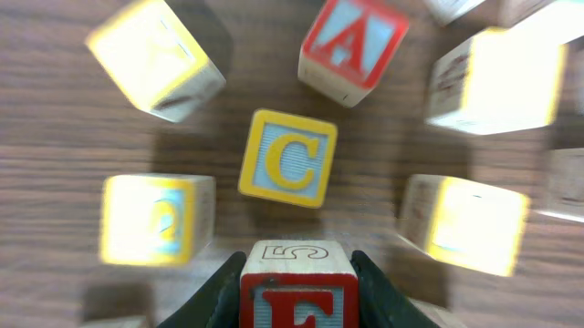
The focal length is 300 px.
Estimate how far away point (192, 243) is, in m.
0.103
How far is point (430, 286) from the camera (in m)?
0.134
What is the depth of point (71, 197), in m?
0.131
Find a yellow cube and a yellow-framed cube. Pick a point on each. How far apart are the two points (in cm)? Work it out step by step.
Yellow cube: at (290, 140), depth ≈ 10.3 cm
Yellow-framed cube: at (157, 205), depth ≈ 10.2 cm
Difference in the image plane ≈ 5.1 cm
Depth difference = 10.3 − 10.2 = 0.1 cm
Distance = √(difference in the image plane² + depth difference²) = √(5.1² + 0.1²) = 5.1 cm
